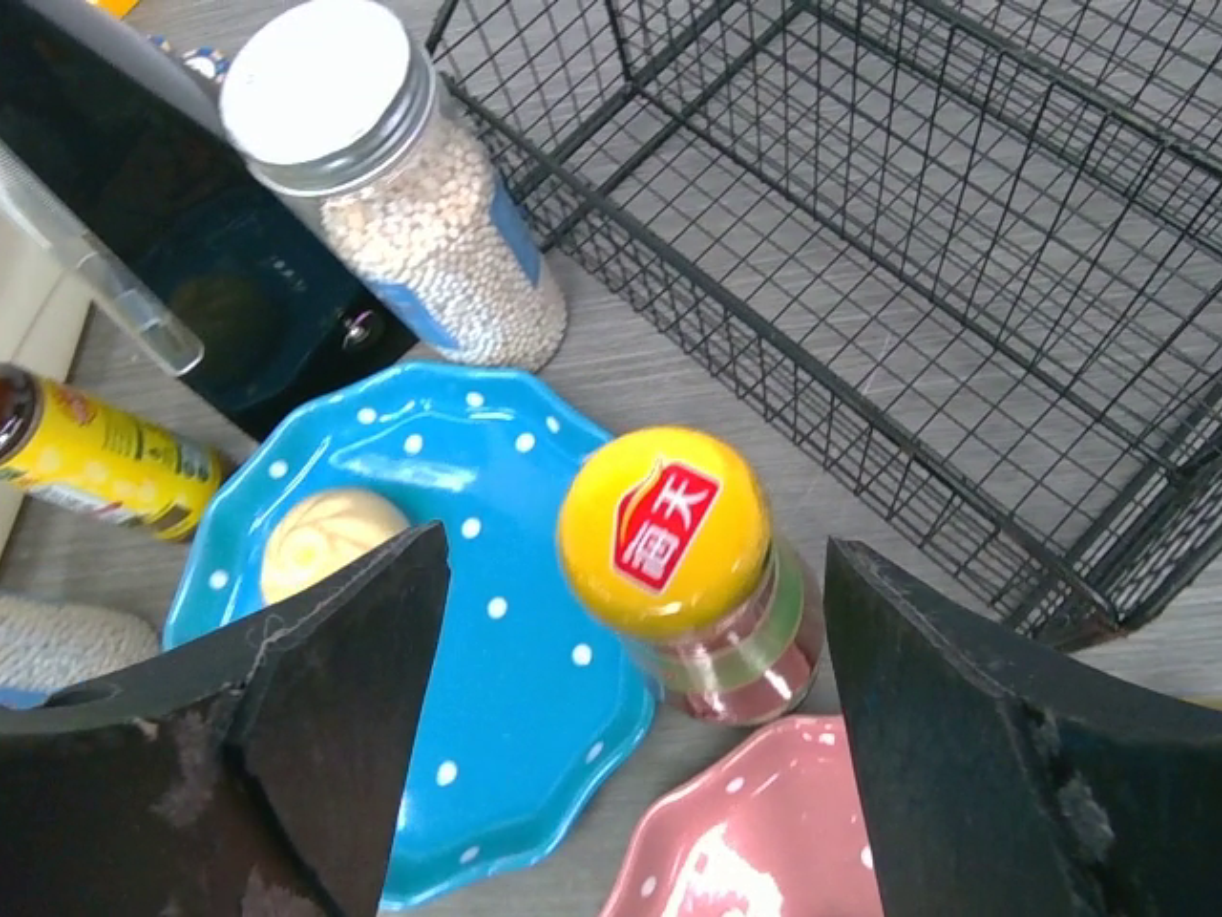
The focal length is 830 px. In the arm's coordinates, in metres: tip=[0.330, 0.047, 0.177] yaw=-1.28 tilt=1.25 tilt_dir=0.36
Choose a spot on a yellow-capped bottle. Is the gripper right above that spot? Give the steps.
Yellow-capped bottle: at (663, 532)
Going straight down, the gripper lands at: (631, 554)
Error right in the picture ≈ 0.012 m
Error up in the picture ≈ -0.005 m (measured in the arm's xy plane; from this camera angle, the point appears above the landing spot)
Picture right, in the arm's axes = (cos(yaw), sin(yaw)) = (cos(-1.28), sin(-1.28)) = (0.287, -0.958)
Picture up, in the arm's axes = (-sin(yaw), cos(yaw)) = (0.958, 0.287)
Move = error right × picture right + error up × picture up = 0.012 × (0.287, -0.958) + (-0.005) × (0.958, 0.287) = (-0.001, -0.013) m
Goal = tip + move = (0.330, 0.047) + (-0.001, -0.013) = (0.329, 0.034) m
Distance to move = √((-0.001)² + (-0.013)²) = 0.013 m
Lined up (within 0.02 m)? 0.013 < 0.02, so yes
